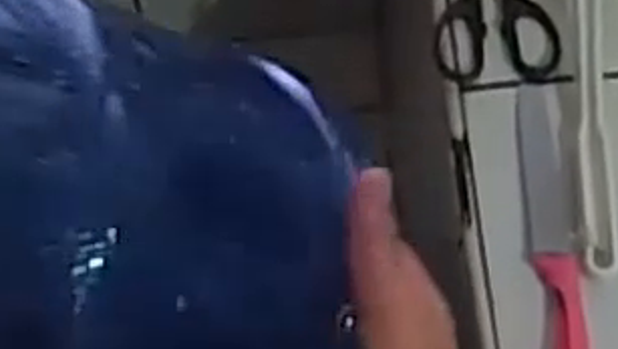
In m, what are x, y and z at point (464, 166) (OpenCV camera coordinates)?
(0.086, -0.004, 0.705)

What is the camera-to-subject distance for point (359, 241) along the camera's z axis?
61.3 cm

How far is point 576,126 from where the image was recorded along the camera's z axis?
69.6 cm

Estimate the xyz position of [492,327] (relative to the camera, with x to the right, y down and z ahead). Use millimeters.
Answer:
(97, 81, 672)

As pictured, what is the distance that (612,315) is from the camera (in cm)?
66.5

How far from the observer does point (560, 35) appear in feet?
2.35

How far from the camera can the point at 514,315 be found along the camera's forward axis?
67.1 centimetres

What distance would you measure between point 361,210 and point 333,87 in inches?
7.56

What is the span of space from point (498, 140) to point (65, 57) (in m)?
0.29

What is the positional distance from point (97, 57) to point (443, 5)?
0.915ft

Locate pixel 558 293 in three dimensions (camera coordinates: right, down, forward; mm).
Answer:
(132, 63, 668)

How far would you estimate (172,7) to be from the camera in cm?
97.8

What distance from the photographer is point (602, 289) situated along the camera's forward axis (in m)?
0.67

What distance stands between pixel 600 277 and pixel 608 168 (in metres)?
0.06

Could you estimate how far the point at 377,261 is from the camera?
2.008ft

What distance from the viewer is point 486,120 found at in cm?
70.7
